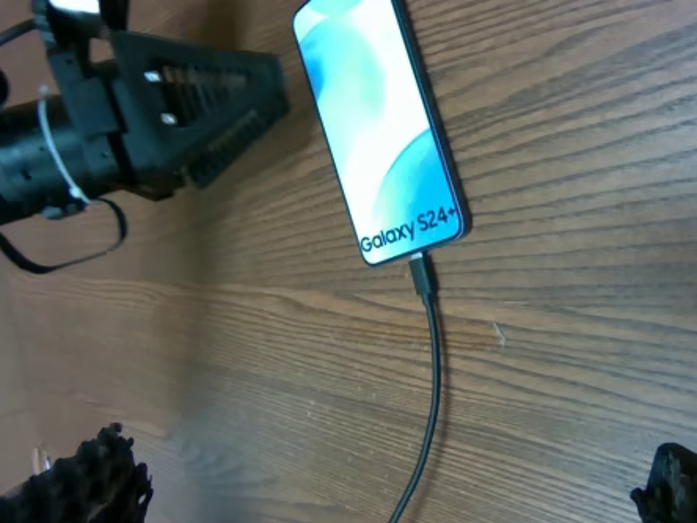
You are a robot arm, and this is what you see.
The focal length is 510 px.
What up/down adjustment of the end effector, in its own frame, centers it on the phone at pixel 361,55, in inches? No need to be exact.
3 inches up.
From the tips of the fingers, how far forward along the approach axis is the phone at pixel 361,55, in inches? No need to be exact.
9 inches forward.
